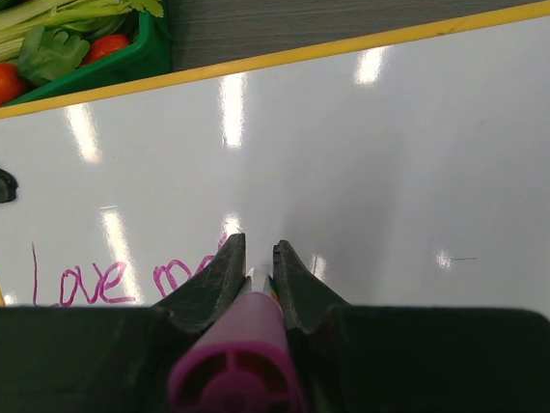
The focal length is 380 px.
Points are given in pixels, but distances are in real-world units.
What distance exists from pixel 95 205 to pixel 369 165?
152 millimetres

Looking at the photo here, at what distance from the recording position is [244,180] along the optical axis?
7.65 inches

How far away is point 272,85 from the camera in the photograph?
179mm

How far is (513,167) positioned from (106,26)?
0.41 metres

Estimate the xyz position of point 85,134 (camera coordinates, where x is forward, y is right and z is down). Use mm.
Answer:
(203, -104, -39)

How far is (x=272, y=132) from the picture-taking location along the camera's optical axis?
18.5 centimetres

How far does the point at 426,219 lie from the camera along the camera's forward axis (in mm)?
183

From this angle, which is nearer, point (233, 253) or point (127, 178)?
point (233, 253)

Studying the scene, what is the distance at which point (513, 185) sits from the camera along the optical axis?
17.2 cm

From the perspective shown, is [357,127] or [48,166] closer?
[357,127]

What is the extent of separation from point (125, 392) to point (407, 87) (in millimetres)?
170

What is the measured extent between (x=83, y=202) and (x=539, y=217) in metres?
0.23

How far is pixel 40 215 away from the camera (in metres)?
0.22

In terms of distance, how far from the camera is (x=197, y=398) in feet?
0.16

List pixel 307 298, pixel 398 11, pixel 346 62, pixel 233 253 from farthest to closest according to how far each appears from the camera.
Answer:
1. pixel 398 11
2. pixel 346 62
3. pixel 233 253
4. pixel 307 298

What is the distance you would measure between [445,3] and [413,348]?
376 mm

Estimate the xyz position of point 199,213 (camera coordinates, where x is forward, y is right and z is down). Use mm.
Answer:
(203, -41, 4)

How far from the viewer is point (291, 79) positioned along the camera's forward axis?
17.6cm

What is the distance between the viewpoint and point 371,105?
174 millimetres

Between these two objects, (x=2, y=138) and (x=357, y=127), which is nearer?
(x=357, y=127)

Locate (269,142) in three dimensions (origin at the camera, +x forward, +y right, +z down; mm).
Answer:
(187, -3, -32)

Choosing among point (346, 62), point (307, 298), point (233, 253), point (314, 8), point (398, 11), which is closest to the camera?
point (307, 298)

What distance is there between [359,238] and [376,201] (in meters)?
0.02
